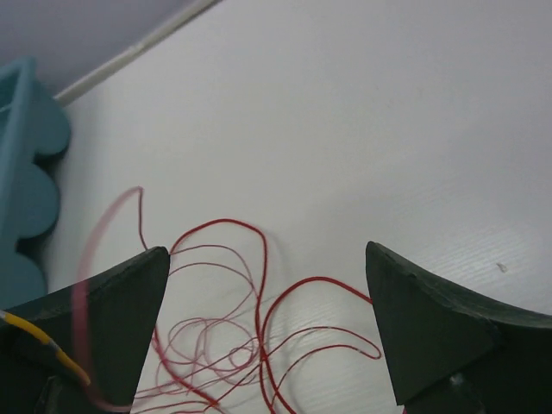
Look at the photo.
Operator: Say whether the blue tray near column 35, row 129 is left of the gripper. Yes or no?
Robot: yes
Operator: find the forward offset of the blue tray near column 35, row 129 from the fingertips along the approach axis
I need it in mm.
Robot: 285 mm
